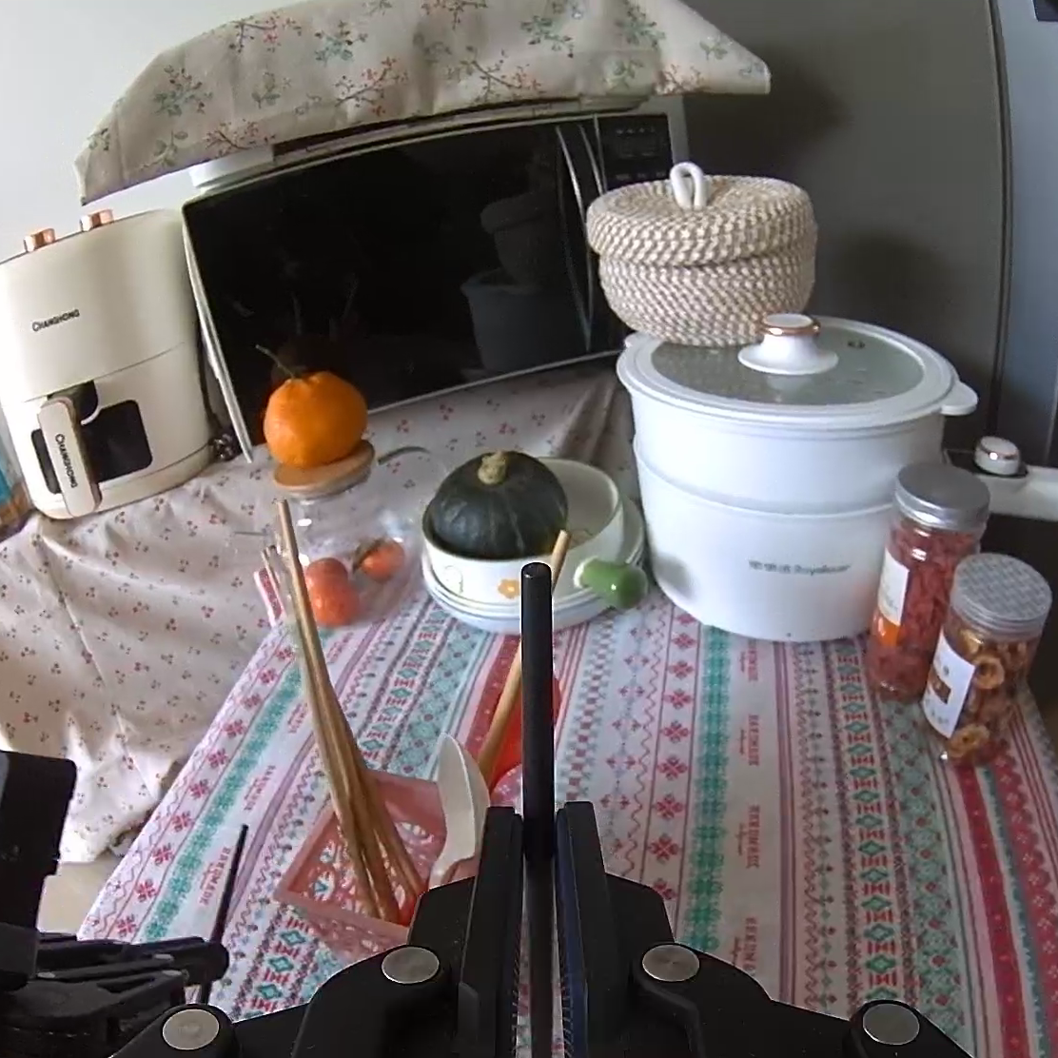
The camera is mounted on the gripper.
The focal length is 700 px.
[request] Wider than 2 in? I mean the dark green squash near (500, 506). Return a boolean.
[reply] True
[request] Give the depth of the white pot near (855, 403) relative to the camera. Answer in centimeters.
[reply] The depth is 38.0 cm.
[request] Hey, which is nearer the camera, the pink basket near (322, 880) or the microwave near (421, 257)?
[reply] The pink basket is in front.
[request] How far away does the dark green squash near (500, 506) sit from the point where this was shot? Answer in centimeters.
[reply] The dark green squash near (500, 506) sits about 50.0 cm away.
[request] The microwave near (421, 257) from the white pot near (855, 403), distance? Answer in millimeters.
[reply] I get 405 mm.
